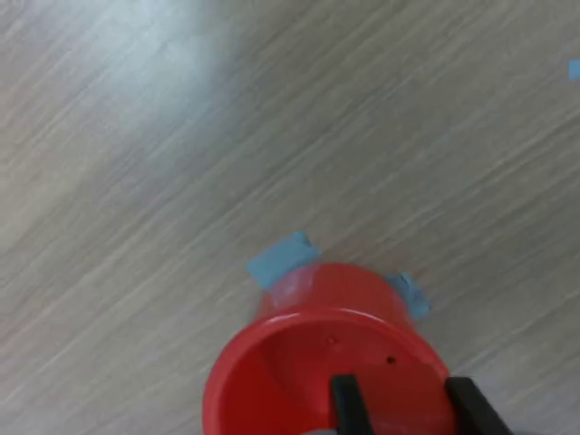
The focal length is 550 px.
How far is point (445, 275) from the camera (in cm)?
26.4
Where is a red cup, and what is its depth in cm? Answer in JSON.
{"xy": [331, 319], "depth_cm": 19.5}
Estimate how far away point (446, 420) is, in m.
0.14
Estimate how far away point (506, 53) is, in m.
0.24
